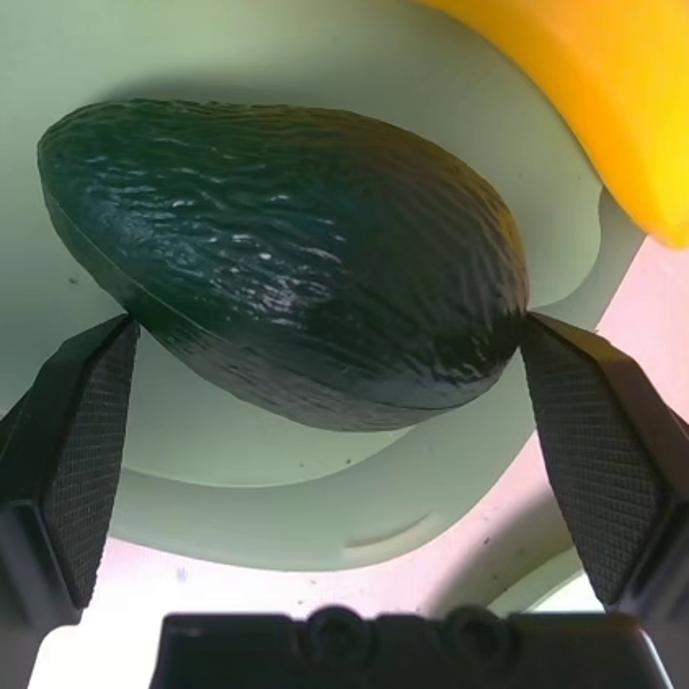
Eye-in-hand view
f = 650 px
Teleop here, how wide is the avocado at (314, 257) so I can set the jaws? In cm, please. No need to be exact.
Somewhere near 6 cm.

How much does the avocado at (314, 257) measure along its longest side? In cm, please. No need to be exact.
I'd guess 9 cm.

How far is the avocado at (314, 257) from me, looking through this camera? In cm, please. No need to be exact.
10 cm from the camera.

